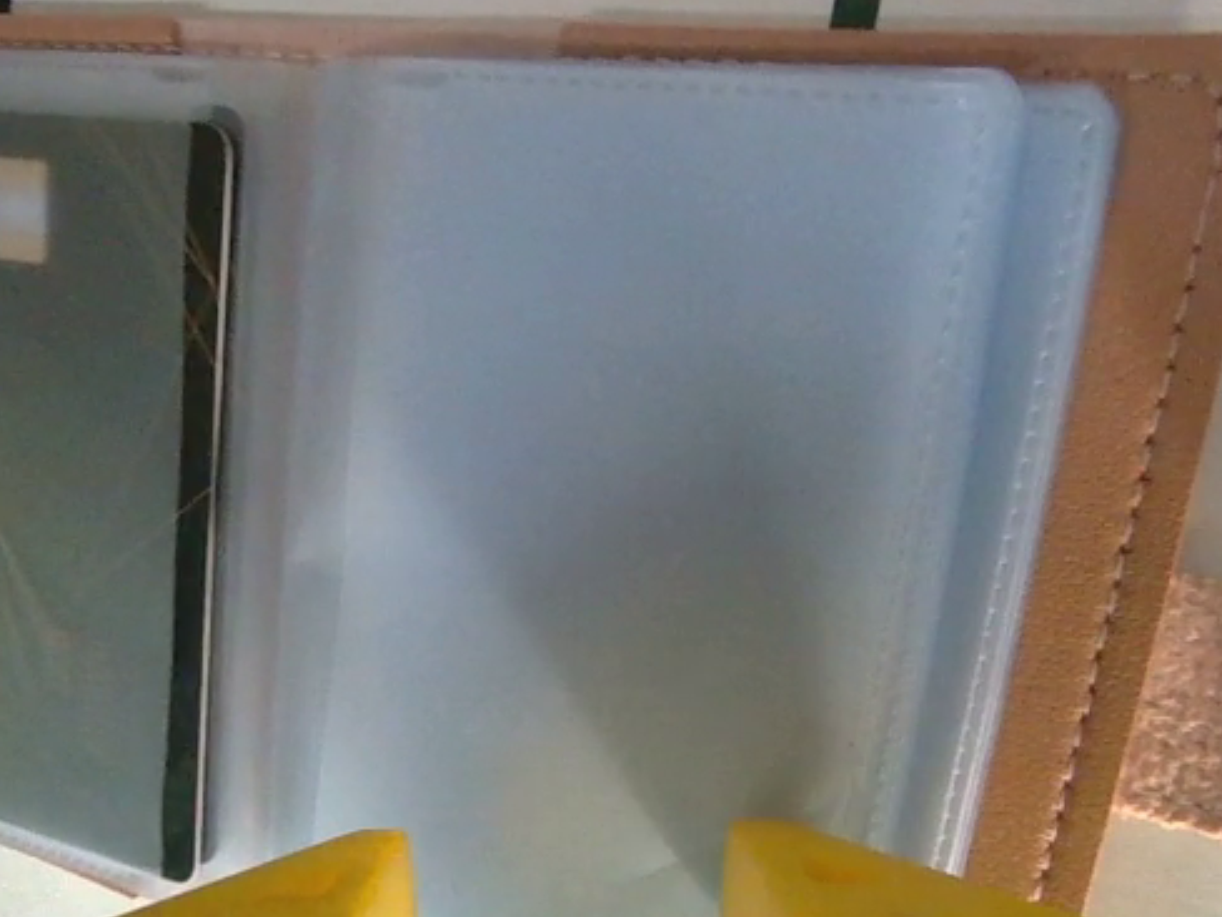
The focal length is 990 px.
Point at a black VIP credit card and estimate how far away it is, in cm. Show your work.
Location: (38, 256)
Edges: (7, 822), (41, 116)
Span in the image = sqrt((41 - 7)**2 + (822 - 116)**2) = 707 px
True span ~ 8.5 cm
Distance = focal length * true span / span in the image = 990 * 8.5 / 707 = 11.9 cm
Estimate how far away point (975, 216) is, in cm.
7.7
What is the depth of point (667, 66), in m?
0.084
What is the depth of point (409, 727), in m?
0.101
